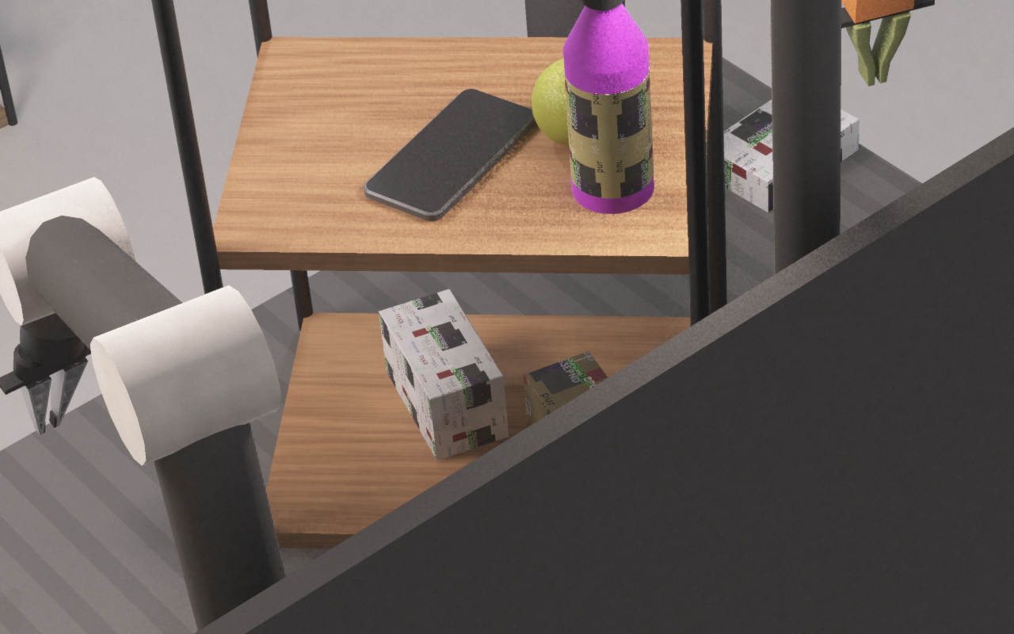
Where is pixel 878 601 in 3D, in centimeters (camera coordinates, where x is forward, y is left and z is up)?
(208.3, -27.3, -20.8)

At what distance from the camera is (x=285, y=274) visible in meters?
3.952

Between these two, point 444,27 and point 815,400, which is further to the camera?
point 444,27

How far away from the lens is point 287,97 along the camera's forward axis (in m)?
2.246

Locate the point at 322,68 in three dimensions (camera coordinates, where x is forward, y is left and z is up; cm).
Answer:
(227.1, 14.8, 19.9)

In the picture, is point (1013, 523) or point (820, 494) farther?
point (1013, 523)

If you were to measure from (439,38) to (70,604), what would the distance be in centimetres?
54.4

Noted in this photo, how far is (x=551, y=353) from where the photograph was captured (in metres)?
2.447

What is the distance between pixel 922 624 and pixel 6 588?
73.8 cm

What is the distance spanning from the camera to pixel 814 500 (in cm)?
195.4

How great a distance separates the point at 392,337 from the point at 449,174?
0.870ft

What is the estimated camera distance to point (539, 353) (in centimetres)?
244.8

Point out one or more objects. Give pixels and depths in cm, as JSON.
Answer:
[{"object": "phone", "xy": [450, 154], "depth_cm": 216.4}]

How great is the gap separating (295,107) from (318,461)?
12.36 inches

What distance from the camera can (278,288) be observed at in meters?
3.932

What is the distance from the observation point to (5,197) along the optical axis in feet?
13.524

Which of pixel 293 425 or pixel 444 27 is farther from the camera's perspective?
pixel 444 27

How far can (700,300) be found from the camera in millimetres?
2088
